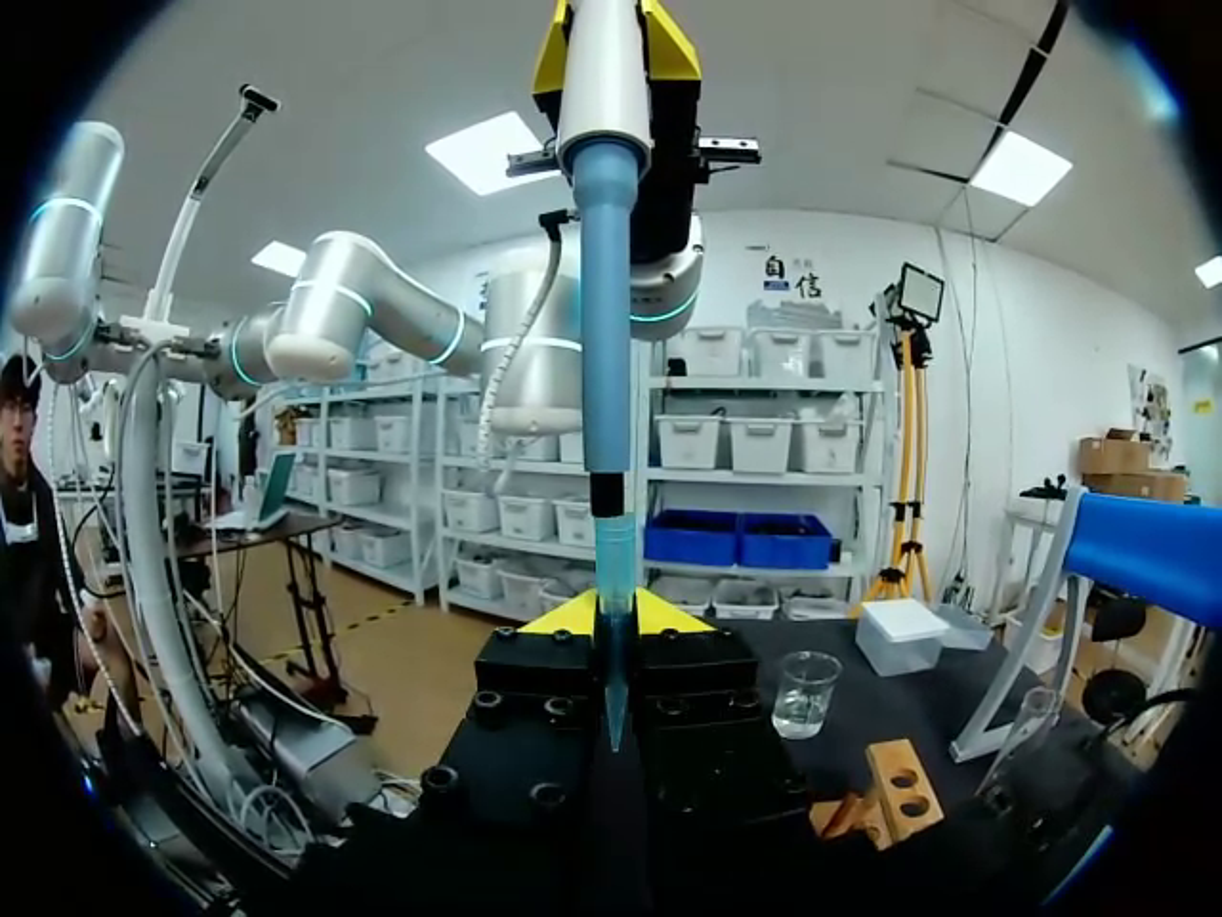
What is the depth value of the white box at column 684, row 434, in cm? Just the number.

174.2

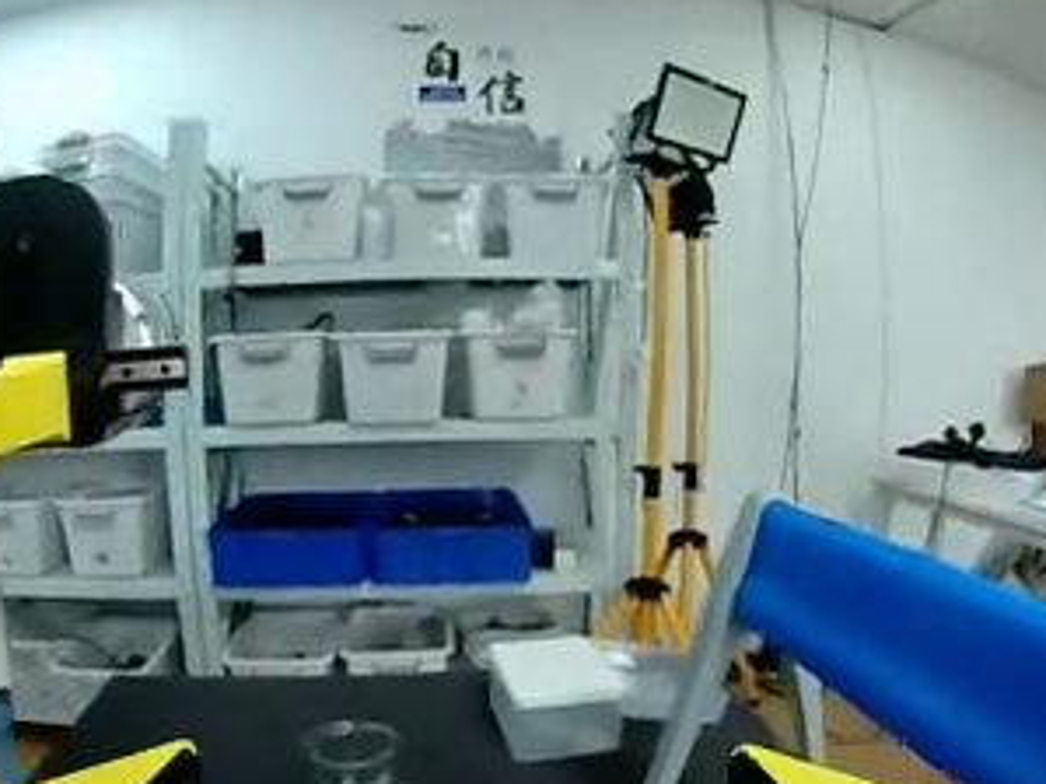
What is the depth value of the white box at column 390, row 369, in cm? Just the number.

178.4

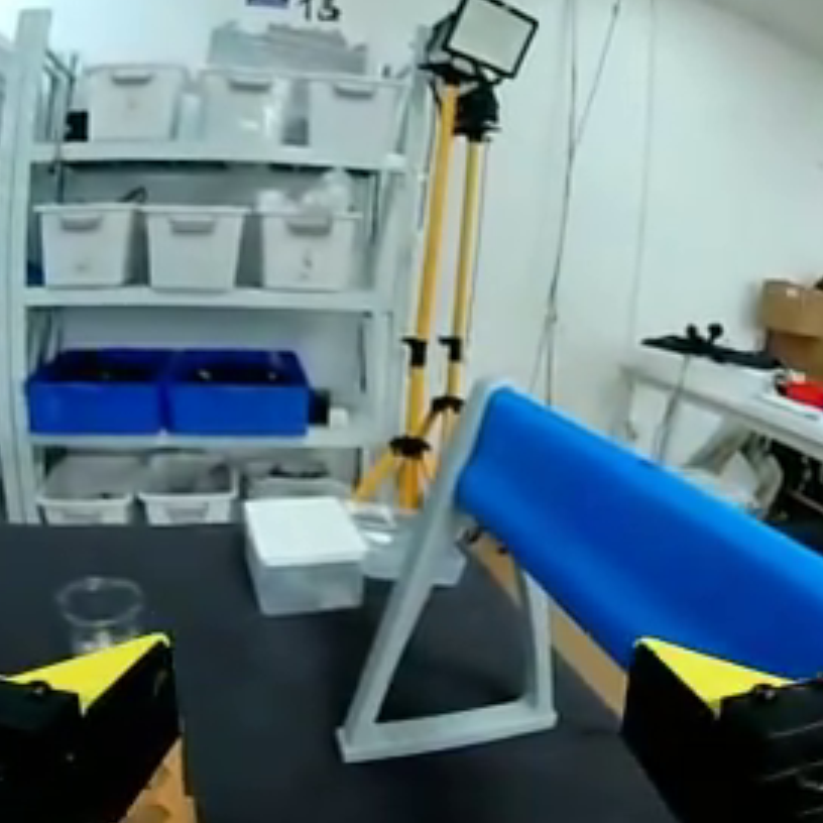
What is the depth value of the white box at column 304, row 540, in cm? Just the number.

60.1

